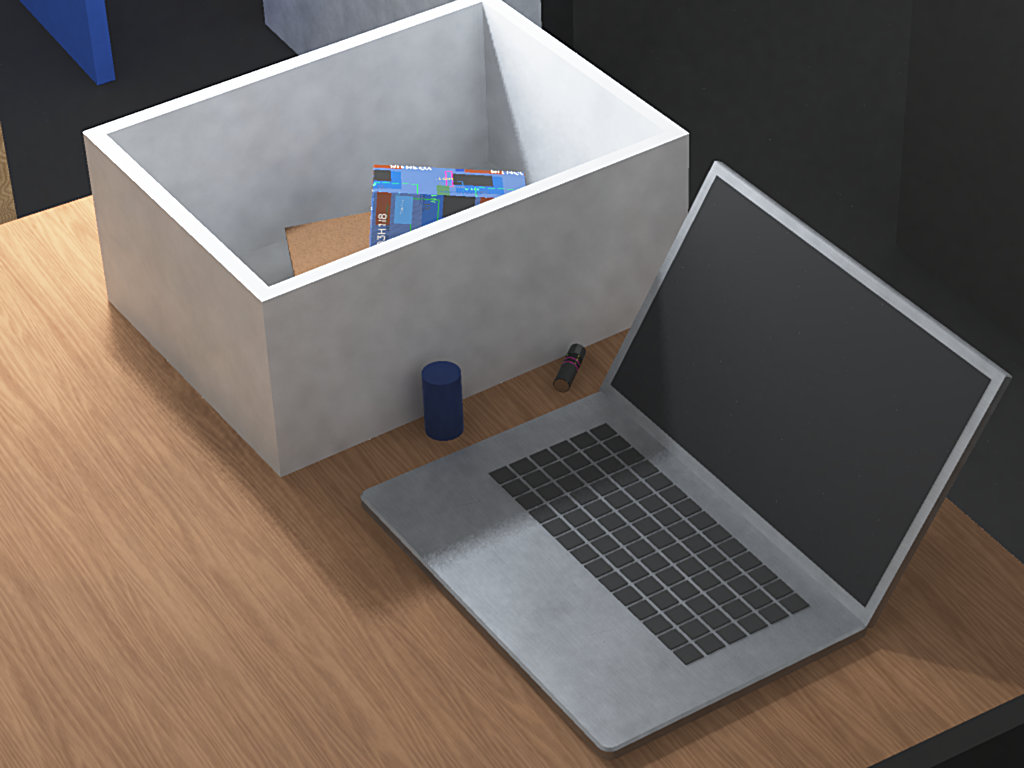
The camera is separated from the laptop at 707,481 by 2.04 m.
Measured from the camera, the cylinder at 442,400 is 2.09 m away.
In camera coordinates, the battery at 569,368 has a depth of 2.17 m.
Point 694,273 lies at roughly 2.08 m from the camera.
The distance from the camera to point 888,301 is 1.94 m.
Seen from the camera, point 417,701 lies at a depth of 1.88 m.
Comparing point 682,171 with point 666,113, the object at greater depth is point 666,113.
In this image, the depth of point 304,511 is roughly 2.05 m.
